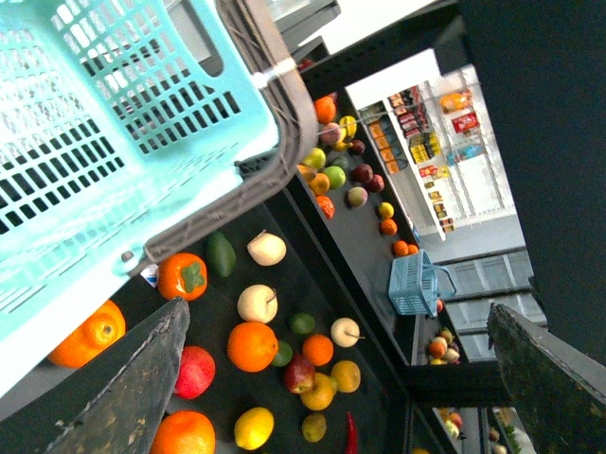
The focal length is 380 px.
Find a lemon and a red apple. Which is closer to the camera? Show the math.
Lemon: pixel (253, 427), depth ≈ 69.1 cm
Red apple: pixel (196, 369), depth ≈ 58.9 cm
Compare the depths: 58.9 < 69.1
Closer: red apple
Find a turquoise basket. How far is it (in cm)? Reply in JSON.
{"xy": [135, 148], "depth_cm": 46.9}
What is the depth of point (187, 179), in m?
0.335
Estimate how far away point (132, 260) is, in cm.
20.6
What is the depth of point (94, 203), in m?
0.402
